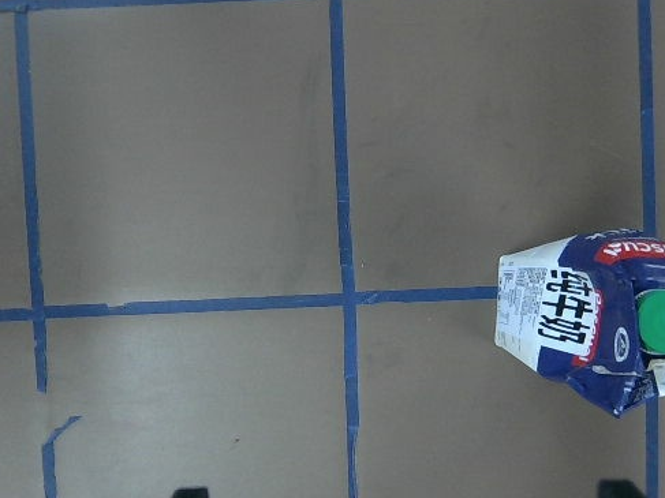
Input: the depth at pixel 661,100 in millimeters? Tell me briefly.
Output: Roughly 485 millimetres from the viewpoint.
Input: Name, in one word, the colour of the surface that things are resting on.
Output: Brown
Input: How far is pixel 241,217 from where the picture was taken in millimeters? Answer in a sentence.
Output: I'd estimate 499 millimetres.
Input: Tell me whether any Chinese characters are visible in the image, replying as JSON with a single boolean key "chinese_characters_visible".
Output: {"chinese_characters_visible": true}
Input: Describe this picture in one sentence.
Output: A crumpled blue and white milk carton with a green cap lies at the right side of a flat brownish-grey surface marked with a grid of blue tape.
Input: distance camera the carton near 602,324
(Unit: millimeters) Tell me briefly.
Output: Close to 337 millimetres.
